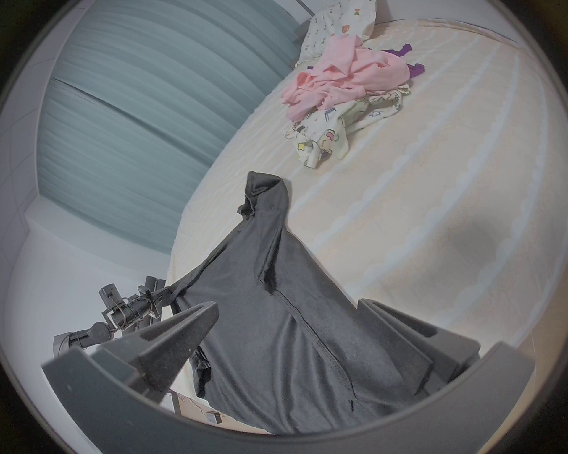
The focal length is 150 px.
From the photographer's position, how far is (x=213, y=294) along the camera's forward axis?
0.326m

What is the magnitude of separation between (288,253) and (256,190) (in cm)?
16.5

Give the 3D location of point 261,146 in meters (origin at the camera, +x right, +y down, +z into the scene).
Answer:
(-0.075, -0.279, 0.491)

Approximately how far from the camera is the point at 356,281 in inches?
5.96

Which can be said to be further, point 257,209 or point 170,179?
point 170,179

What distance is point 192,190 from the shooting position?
62.48 inches

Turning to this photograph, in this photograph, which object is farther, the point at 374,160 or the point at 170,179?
the point at 170,179

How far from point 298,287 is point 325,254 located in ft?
0.183

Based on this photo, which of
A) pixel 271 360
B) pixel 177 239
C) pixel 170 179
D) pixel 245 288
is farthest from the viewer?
pixel 170 179

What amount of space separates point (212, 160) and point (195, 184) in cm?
35.8

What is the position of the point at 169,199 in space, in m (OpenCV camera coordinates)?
(-1.367, -0.333, 1.573)

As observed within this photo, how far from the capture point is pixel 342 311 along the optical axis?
14.5cm

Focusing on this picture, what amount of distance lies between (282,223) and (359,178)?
0.135m

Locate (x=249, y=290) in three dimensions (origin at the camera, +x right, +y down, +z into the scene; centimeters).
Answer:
(-5.9, 11.0, 25.4)

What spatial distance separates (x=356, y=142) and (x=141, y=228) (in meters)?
2.610

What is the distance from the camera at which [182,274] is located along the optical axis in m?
0.614

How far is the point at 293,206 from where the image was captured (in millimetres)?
263

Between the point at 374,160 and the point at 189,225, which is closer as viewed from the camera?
the point at 374,160

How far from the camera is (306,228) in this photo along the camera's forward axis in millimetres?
227

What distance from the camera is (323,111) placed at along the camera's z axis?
22.2 centimetres

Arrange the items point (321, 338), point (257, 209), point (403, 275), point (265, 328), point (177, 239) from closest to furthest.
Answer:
point (403, 275) → point (321, 338) → point (265, 328) → point (257, 209) → point (177, 239)

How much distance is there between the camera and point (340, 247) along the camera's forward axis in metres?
0.179

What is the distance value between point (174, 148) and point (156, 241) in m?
1.533
